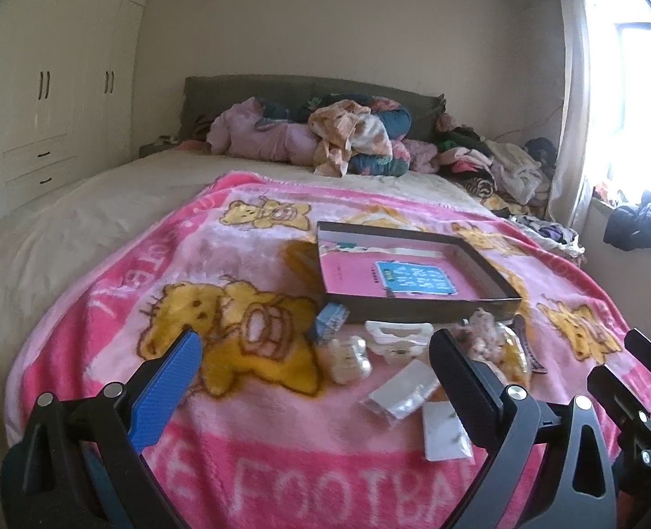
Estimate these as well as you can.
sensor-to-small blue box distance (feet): 1
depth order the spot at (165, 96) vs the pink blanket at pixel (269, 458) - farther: spot at (165, 96)
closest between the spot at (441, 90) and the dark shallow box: dark shallow box
